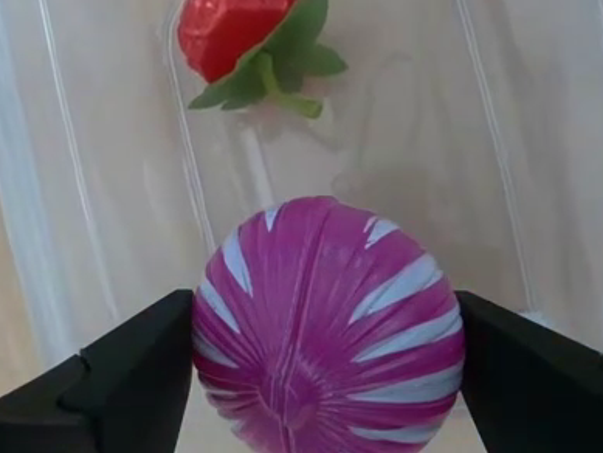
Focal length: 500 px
Tell me whether the red strawberry at (241,22) is left or right of the end effector.

left

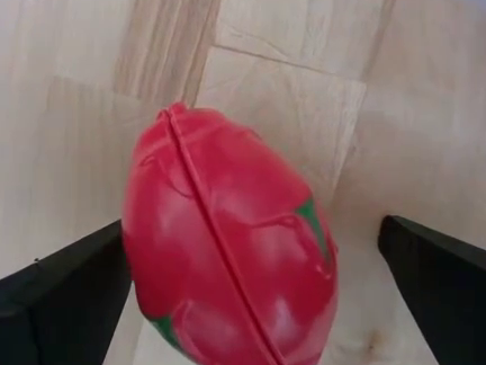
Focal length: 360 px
Tell me whether the red toy tomato at (227,269) is left or right of the end effector.

left

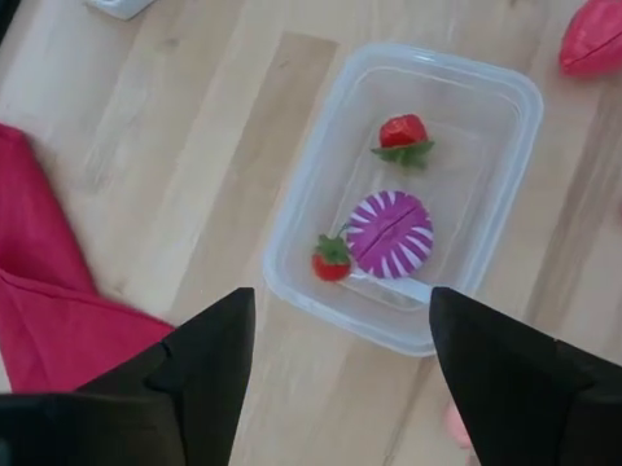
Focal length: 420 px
Tell me whether the striped purple-pink toy fruit at (390,233) is left or right of the end effector.

right

